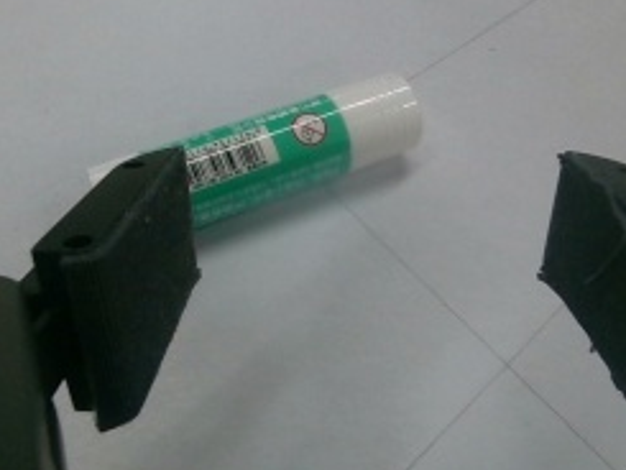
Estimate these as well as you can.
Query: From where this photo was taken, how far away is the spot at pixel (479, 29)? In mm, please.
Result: It's about 217 millimeters away.
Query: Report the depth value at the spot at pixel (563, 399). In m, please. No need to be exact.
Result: I'd estimate 0.15 meters.
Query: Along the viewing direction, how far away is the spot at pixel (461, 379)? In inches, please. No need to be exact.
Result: Close to 6 inches.
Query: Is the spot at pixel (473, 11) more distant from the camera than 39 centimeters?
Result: No.
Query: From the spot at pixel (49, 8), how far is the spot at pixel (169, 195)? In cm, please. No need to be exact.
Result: 15 centimeters
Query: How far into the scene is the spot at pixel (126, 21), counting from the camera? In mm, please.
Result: 207 millimeters or so.
